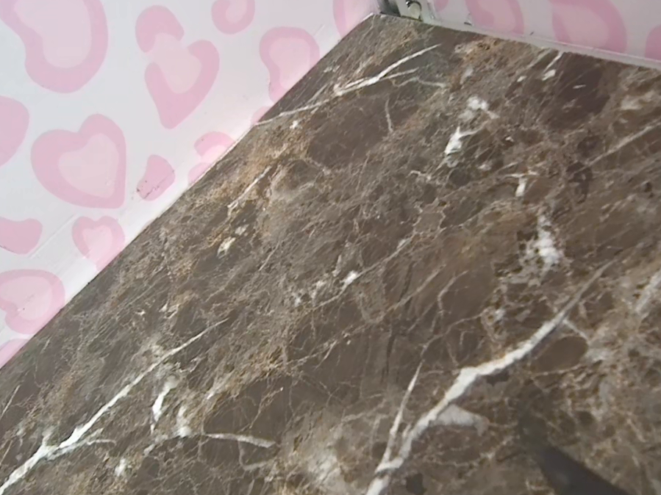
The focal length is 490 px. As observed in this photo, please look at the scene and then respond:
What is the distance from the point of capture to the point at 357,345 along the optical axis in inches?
9.82

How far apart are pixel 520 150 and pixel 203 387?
0.739 ft

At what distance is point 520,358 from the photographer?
208 millimetres

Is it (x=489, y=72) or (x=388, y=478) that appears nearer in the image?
(x=388, y=478)

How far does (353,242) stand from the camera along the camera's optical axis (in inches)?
11.84

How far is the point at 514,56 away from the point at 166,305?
0.298 metres

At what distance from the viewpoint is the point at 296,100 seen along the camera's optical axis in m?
0.464

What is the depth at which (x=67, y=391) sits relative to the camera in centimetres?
34.5

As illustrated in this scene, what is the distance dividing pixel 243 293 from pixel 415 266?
0.385 feet

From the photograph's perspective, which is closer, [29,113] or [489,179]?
[489,179]

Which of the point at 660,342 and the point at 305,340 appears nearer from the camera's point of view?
the point at 660,342

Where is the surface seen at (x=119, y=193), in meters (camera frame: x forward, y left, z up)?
(0.452, 0.194, 0.045)

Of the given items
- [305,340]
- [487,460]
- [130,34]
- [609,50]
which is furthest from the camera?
[130,34]

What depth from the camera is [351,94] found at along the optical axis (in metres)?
0.424

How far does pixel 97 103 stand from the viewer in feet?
1.372

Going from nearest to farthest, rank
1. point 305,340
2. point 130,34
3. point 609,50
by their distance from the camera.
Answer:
1. point 305,340
2. point 609,50
3. point 130,34

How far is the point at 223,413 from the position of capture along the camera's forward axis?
0.862 ft

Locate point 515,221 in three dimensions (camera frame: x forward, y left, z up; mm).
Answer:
(260, -94, 11)

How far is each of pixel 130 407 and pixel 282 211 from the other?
0.160 metres

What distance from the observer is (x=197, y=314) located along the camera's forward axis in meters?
0.329

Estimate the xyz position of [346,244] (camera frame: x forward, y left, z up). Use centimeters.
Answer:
(30.2, -0.9, 0.0)

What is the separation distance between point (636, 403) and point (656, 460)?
2.0cm
